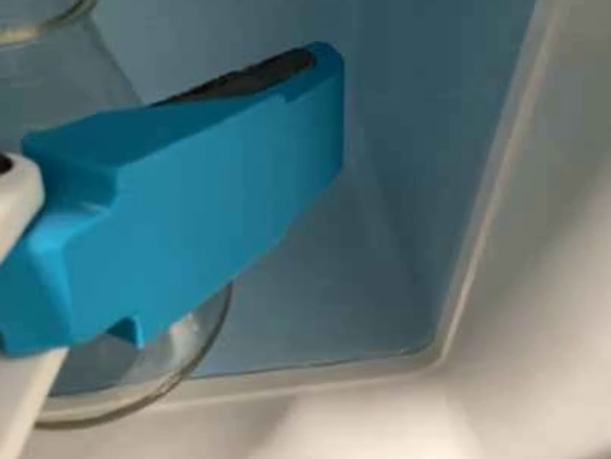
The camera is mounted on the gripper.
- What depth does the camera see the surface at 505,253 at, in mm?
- 160 mm
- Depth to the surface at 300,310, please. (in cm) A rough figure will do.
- 21 cm
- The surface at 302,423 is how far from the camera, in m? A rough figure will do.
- 0.19 m
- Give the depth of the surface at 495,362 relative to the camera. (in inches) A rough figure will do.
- 7 in
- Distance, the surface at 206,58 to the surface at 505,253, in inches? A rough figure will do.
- 6 in
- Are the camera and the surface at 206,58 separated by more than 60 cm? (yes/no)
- No
